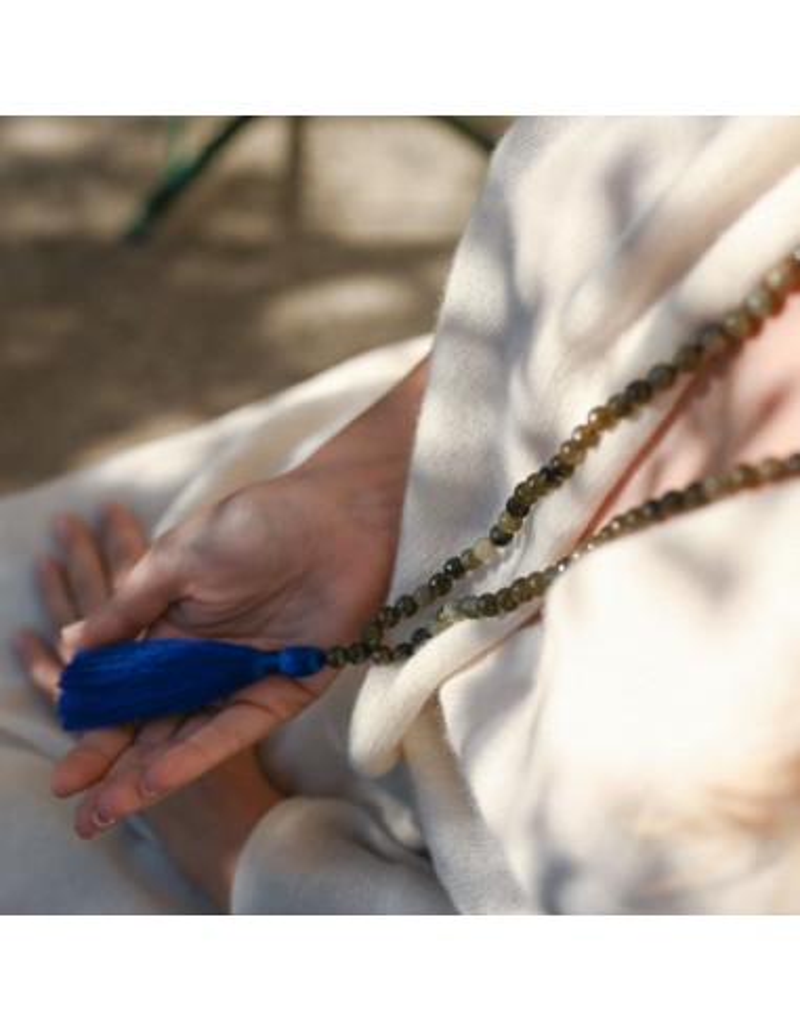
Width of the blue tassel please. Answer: 1.0 inches
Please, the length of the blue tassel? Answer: 3.5 inches
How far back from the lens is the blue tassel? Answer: 32.4 inches
